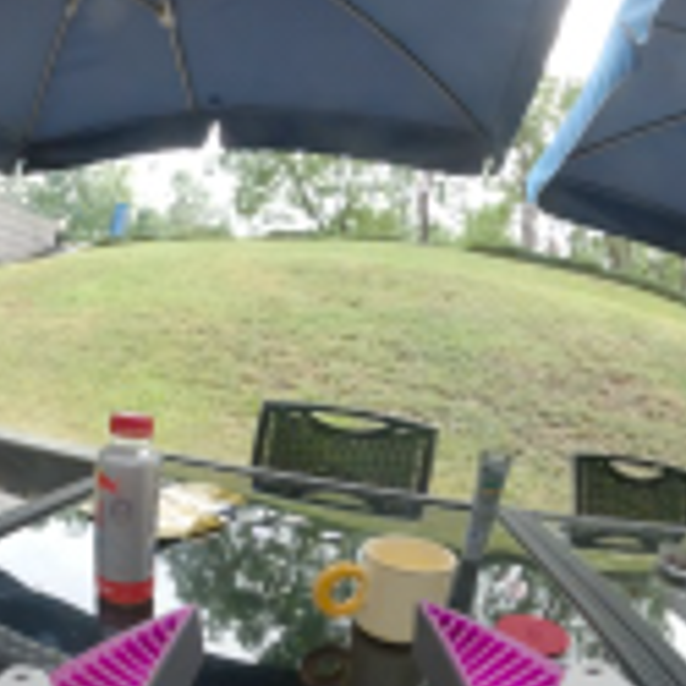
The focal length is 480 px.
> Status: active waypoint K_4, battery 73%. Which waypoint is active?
The active waypoint is K_4.
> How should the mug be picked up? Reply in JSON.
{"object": "mug", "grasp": "handle or outer wall", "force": "gentle", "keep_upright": true}
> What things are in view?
In view are a mug, a bottle, a red disc, a glass-topped table, chairs, umbrellas, grass and trees.
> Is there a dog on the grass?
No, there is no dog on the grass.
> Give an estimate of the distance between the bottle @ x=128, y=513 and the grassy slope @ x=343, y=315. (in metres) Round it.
4.2
